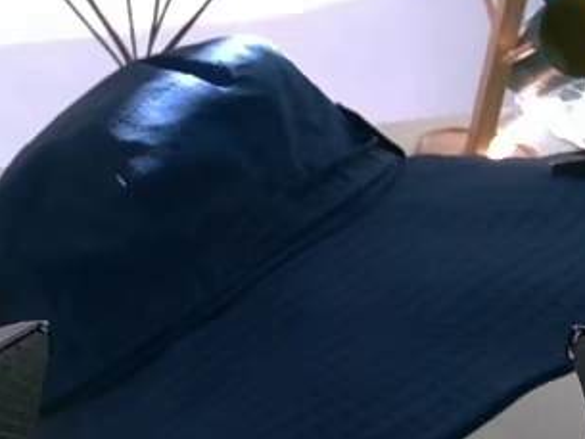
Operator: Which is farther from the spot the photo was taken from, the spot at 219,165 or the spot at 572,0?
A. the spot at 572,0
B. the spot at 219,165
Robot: A
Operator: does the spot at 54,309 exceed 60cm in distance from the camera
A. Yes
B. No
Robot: B
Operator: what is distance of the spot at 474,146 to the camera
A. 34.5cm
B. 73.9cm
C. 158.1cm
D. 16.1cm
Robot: B
